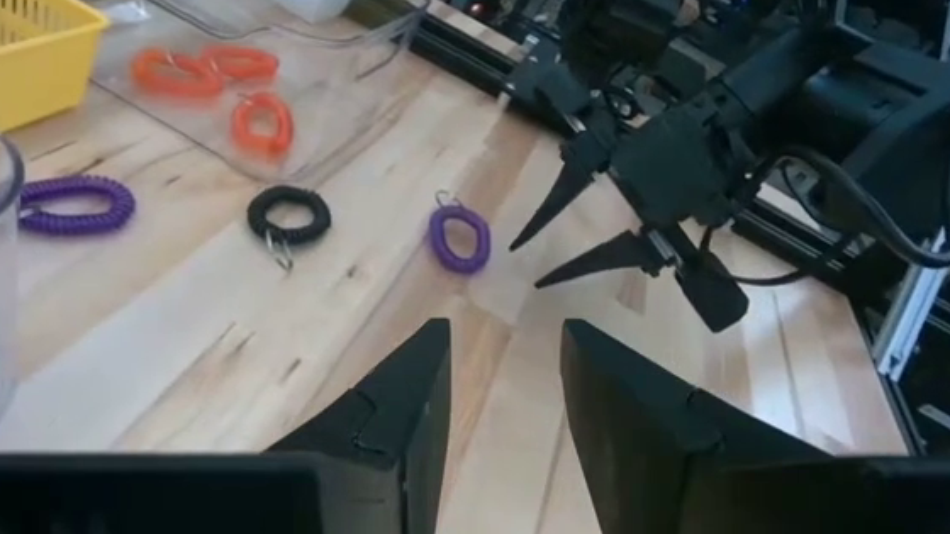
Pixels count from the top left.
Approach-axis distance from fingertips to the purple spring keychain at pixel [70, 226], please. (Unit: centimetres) 16.6 cm
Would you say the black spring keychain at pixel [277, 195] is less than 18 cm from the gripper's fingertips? no
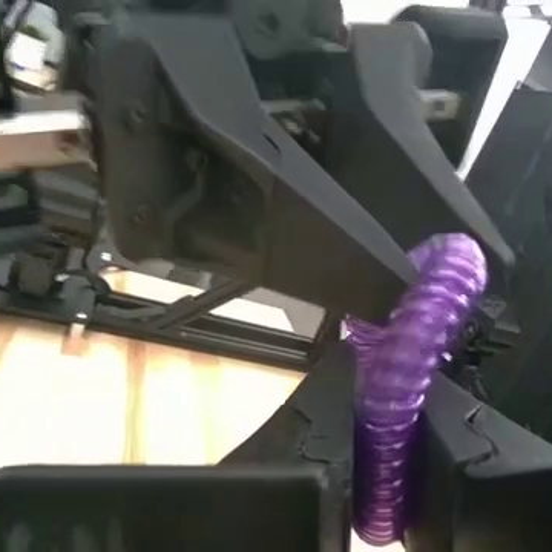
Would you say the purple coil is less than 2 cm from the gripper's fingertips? no
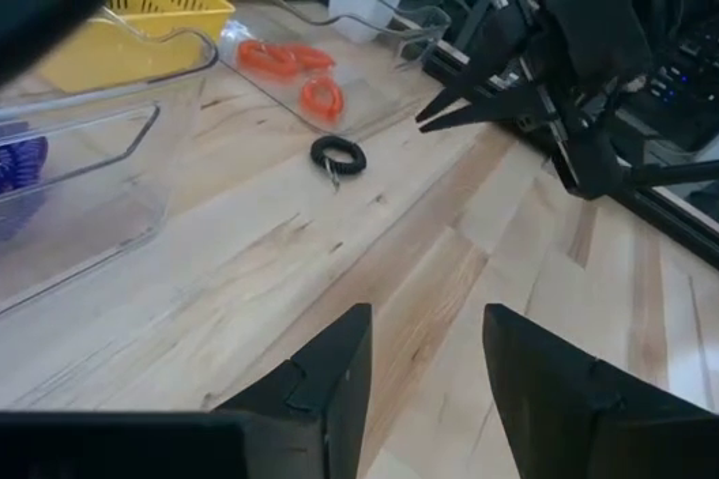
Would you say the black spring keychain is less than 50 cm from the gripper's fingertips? yes
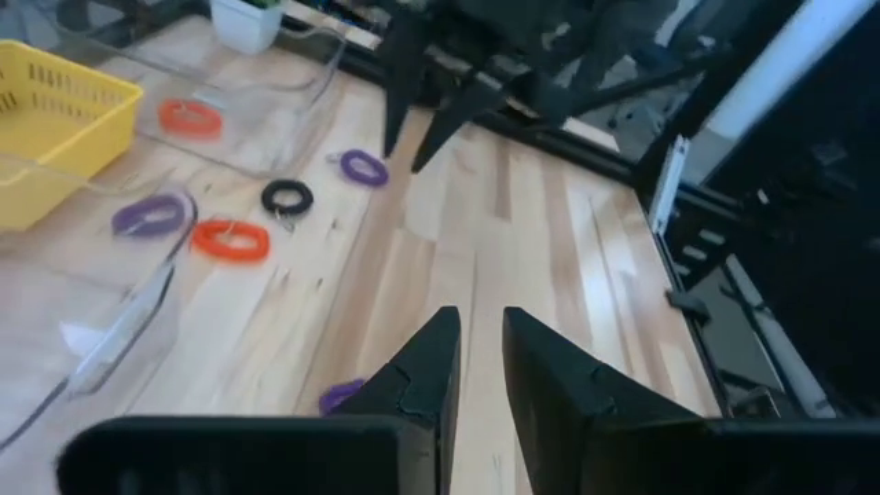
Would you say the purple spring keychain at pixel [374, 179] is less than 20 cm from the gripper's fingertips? no
